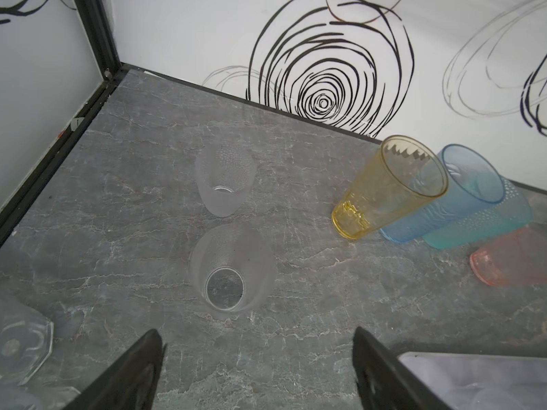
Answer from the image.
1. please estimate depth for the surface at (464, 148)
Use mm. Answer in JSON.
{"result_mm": 315}
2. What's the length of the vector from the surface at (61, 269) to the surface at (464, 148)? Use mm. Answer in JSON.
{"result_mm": 510}
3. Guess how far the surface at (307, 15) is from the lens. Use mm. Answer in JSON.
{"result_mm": 389}
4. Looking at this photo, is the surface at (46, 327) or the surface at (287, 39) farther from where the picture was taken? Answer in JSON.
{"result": "surface at (287, 39)"}
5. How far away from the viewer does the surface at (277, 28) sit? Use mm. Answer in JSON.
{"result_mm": 406}
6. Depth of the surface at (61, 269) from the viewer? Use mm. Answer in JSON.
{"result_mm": 245}
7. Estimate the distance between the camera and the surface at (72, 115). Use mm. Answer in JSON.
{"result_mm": 388}
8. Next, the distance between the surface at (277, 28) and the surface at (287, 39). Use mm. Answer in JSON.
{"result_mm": 24}
